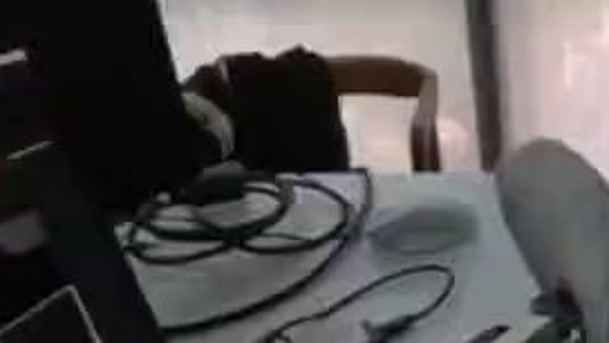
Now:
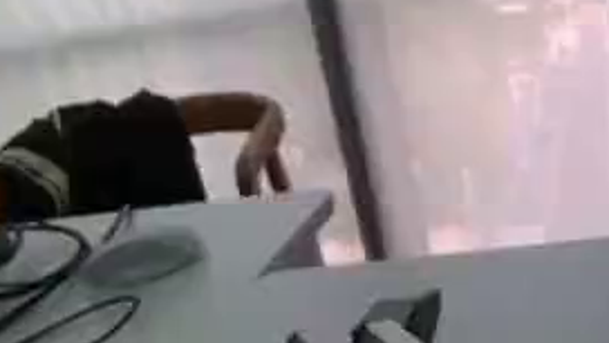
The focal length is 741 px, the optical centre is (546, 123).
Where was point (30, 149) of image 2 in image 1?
[199, 94]
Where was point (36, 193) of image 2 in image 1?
[209, 138]
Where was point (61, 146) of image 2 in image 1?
[227, 94]
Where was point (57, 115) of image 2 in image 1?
[223, 64]
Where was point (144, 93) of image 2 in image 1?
[298, 49]
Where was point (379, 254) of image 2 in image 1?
hidden
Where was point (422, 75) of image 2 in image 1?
[568, 56]
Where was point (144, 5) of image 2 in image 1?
out of view
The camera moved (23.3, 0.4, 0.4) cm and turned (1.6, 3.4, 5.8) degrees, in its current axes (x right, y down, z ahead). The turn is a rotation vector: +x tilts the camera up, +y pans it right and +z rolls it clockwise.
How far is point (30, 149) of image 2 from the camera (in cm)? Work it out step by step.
Match in image 1: (199, 94)
Lens distortion: too large to triangulate
Depth ≈ 147.9 cm
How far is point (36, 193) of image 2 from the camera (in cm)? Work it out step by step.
Match in image 1: (209, 138)
Lens distortion: small
With the camera's turn undone = (209, 138) rotated by (-1.6, -3.4, -5.8) degrees = (158, 197)
Parallax in x = 158 - 36 = 122 px
Pixels from centre = 158 - 546 = -388 px
Depth = (focal length × move right - pixels from centre × move ahead) / parallax = (741 × 23.3 - (-388) × 0.4) / 122 = (17265.3 - (-155.2)) / 122 = 17420.5 / 122 = 142.8 cm
